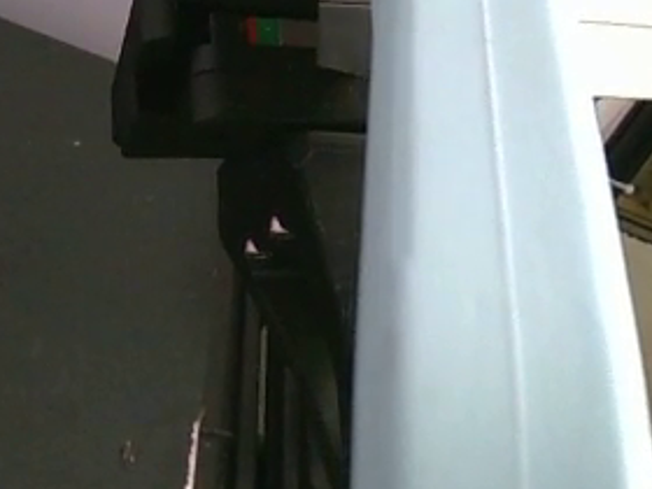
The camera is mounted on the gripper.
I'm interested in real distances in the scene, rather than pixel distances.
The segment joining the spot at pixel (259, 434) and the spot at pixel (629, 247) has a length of 0.49 m.
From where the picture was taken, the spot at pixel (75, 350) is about 0.46 m away.
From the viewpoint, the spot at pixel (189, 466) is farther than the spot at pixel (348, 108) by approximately 0.27 m.
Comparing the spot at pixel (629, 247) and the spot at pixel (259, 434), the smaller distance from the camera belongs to the spot at pixel (259, 434).
